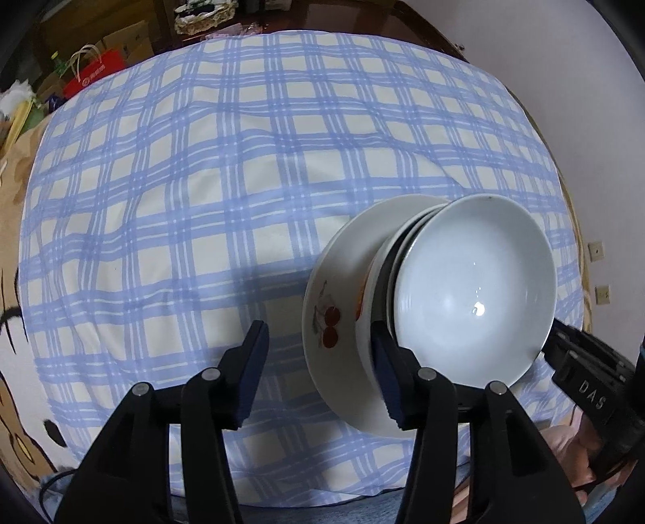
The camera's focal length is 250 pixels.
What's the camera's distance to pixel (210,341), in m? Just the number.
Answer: 0.162
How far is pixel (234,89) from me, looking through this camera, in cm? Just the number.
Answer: 20.4
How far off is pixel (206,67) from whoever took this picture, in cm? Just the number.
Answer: 19.9
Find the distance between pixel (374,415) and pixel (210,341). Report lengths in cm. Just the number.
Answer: 12.8
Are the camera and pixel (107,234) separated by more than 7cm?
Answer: yes
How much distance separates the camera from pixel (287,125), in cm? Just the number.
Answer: 20.2
